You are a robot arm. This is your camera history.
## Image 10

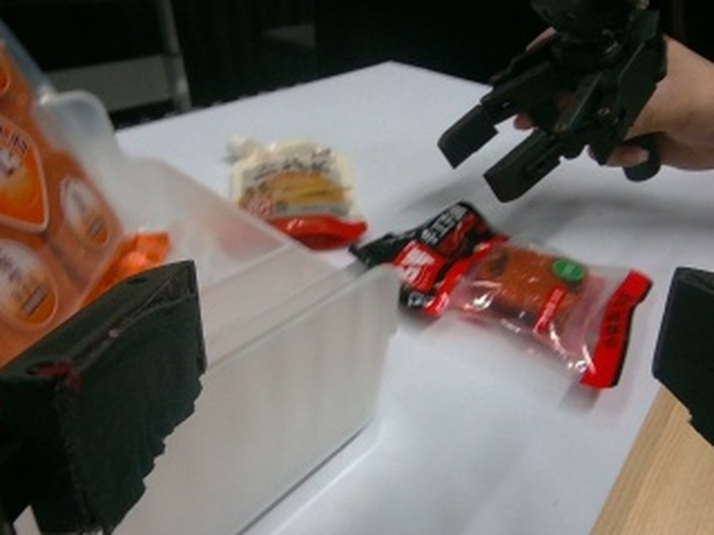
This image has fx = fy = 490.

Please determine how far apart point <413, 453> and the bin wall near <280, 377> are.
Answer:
3.5 in
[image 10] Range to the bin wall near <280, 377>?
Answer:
5.3 in
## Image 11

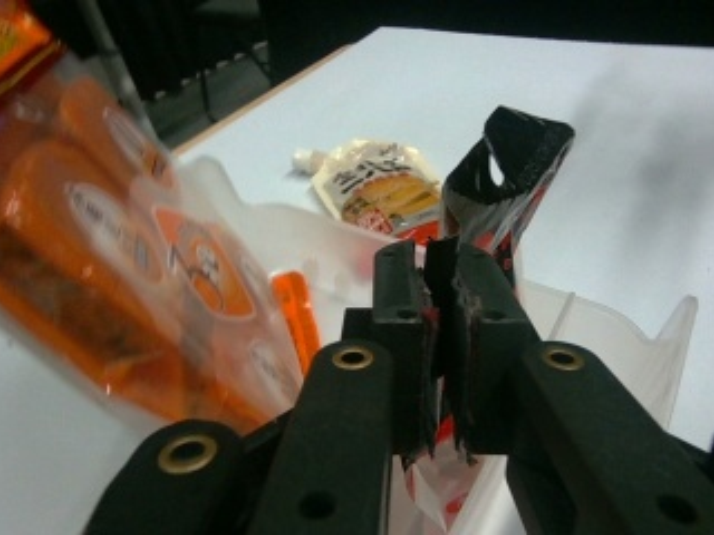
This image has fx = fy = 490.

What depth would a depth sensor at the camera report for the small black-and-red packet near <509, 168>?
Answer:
4.7 in
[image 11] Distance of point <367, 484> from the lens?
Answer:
2.0 in
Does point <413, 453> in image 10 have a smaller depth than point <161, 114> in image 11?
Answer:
Yep
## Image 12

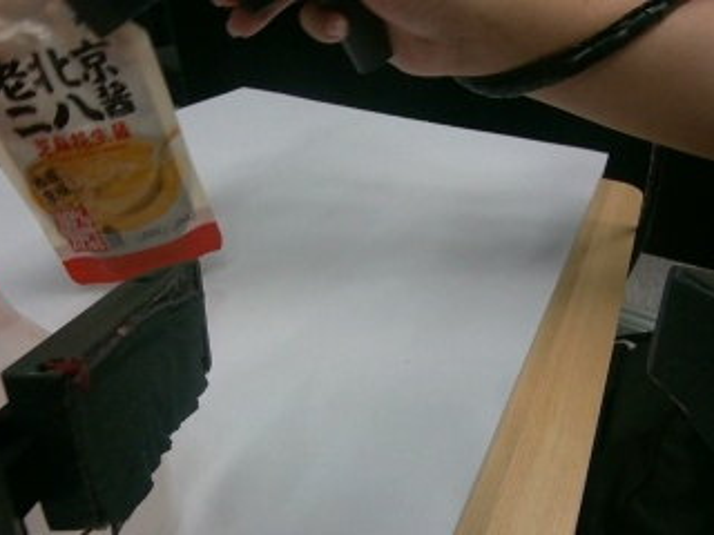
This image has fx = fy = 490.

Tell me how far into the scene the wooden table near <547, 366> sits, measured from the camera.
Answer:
11.1 in
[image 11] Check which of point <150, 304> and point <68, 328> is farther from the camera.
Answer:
Point <150, 304>
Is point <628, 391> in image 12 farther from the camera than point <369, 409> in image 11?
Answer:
Yep
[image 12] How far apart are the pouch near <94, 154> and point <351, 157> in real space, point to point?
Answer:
11.0 in
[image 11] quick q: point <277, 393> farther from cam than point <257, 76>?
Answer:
Nope
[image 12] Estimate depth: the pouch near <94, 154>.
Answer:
10.0 in
